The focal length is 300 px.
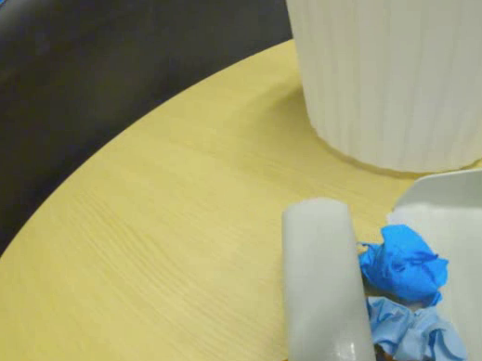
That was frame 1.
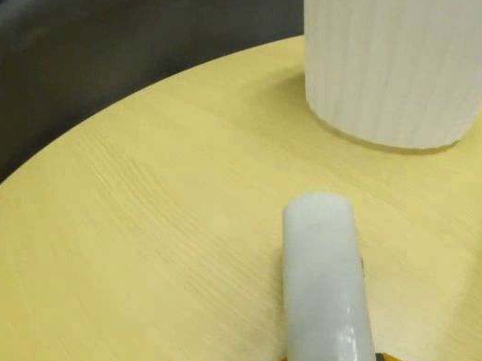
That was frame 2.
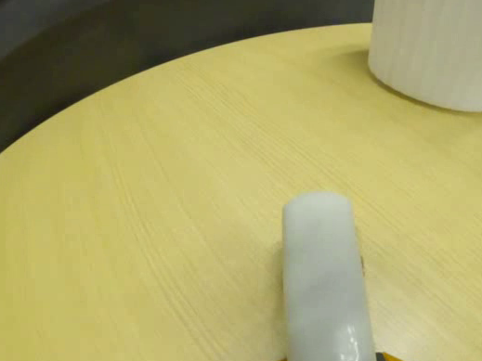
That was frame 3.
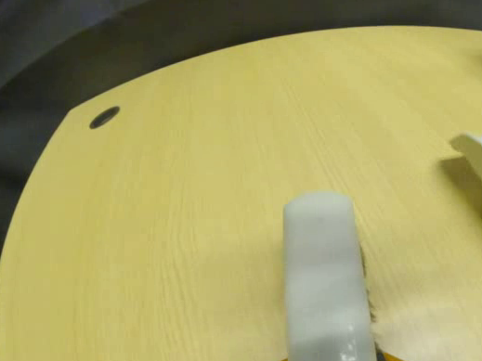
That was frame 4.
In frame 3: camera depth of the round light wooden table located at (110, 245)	201mm
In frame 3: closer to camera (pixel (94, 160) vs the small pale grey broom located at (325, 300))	the small pale grey broom located at (325, 300)
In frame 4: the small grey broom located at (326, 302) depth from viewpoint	106mm
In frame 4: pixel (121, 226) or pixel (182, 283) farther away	pixel (121, 226)
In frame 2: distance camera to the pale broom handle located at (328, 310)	101mm
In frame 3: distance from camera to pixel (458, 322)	115mm
